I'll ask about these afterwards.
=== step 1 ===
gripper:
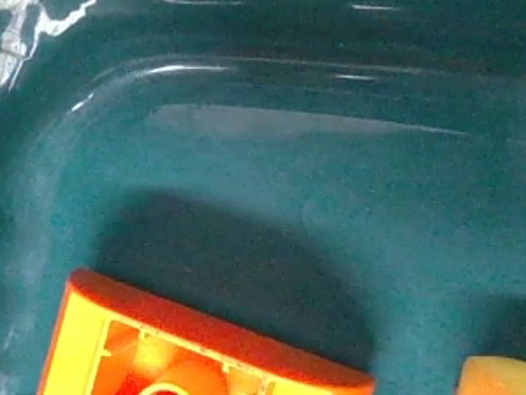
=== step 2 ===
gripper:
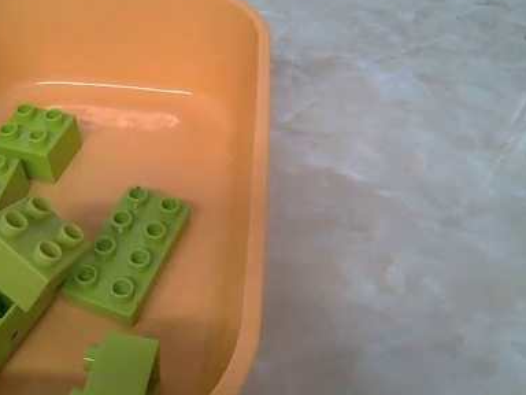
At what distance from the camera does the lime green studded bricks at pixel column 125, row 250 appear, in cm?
I'd estimate 22.5 centimetres.

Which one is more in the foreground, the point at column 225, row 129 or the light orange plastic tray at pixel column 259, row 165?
Pretty sure it's the light orange plastic tray at pixel column 259, row 165.

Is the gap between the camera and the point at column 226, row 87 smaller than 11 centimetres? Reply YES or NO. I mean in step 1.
NO

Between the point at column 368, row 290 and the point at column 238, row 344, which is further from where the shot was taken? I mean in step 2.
I'd go with the point at column 368, row 290.

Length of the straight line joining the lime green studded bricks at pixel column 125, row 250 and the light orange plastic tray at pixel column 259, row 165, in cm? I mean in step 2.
7.6 centimetres or so.

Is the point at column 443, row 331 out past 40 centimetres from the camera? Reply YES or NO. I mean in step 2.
NO

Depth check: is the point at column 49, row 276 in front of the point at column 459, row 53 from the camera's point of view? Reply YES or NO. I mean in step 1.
NO

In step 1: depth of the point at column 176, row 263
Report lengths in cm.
14.6 centimetres, roughly.

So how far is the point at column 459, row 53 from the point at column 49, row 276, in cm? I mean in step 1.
~9.5 centimetres

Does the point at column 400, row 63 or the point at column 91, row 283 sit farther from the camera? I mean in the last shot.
That would be the point at column 400, row 63.

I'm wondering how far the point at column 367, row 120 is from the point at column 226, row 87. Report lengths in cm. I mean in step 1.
About 2.8 centimetres.

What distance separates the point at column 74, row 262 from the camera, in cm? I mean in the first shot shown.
15.0 centimetres, roughly.

